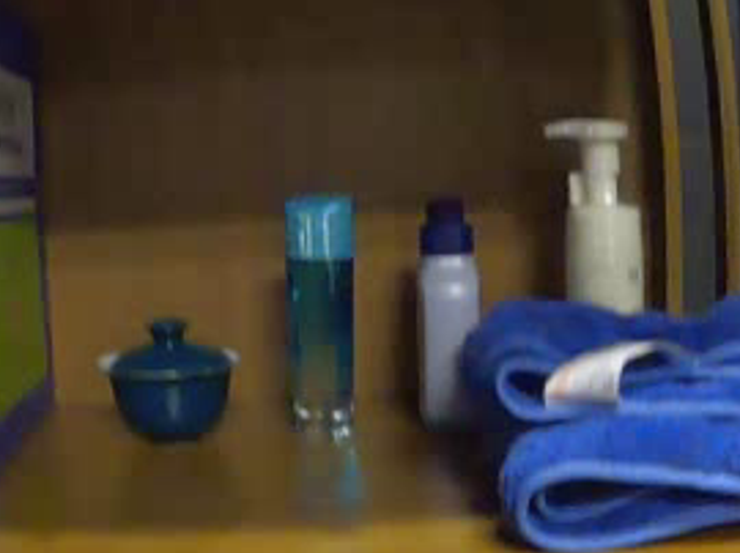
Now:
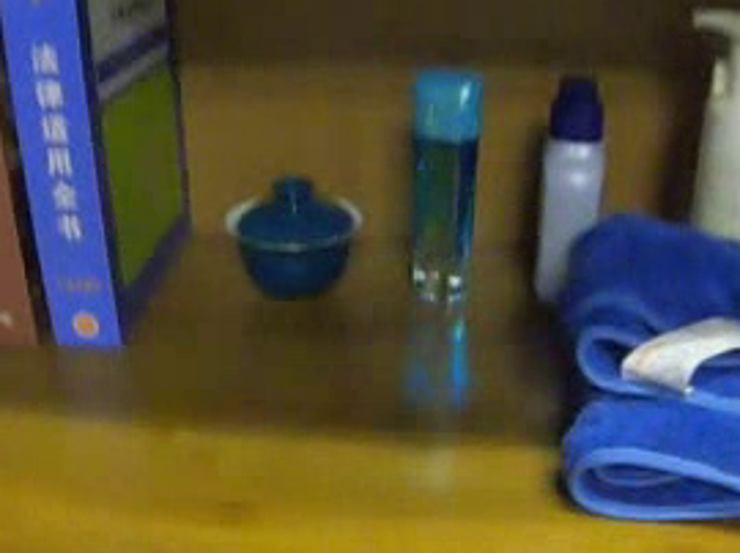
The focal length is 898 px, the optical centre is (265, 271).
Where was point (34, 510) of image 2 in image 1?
out of view
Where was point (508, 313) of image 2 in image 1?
[397, 440]
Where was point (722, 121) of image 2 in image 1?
[584, 225]
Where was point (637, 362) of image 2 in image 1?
[558, 384]
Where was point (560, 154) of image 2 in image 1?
[435, 269]
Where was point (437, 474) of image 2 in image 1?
[358, 547]
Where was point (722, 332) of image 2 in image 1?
[637, 344]
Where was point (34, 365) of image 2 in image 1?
out of view
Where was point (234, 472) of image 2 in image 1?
out of view
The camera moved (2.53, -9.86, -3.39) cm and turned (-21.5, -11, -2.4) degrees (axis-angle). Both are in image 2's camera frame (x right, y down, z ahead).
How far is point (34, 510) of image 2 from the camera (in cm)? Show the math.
In image 1: out of view, so can't triangulate
Estimated depth ≈ 34.8 cm
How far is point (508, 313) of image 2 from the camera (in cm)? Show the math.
In image 1: (397, 440)
Lens distortion: too large to triangulate
Estimated depth ≈ 47.6 cm
